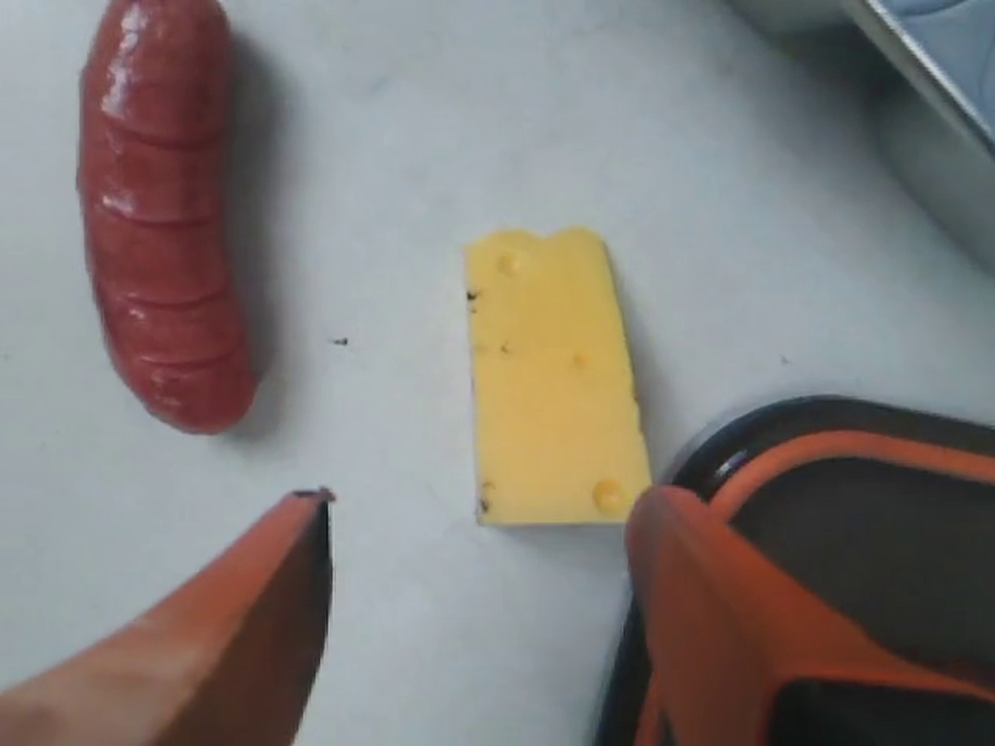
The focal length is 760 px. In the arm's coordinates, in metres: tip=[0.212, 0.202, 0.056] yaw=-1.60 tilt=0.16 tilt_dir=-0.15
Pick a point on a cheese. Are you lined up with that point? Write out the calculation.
Cheese: pixel (562, 449)
Spot straight below the gripper: (486, 479)
Gap right in the picture ≈ 0.015 m
Gap up in the picture ≈ 0.004 m
Picture right, in the arm's axes = (cos(yaw), sin(yaw)) = (cos(-1.60), sin(-1.60)) = (-0.029, -1.000)
Picture up, in the arm's axes = (-sin(yaw), cos(yaw)) = (1.000, -0.029)
Move = gap right × picture right + gap up × picture up = 0.015 × (-0.029, -1.000) + 0.004 × (1.000, -0.029) = (0.004, -0.015) m
New position = tip + move = (0.212, 0.202) + (0.004, -0.015) = (0.216, 0.187) m
Distance to move = √(0.004² + (-0.015)²) = 0.016 m
Lined up (within 0.02 m)? 0.016 < 0.02, so yes
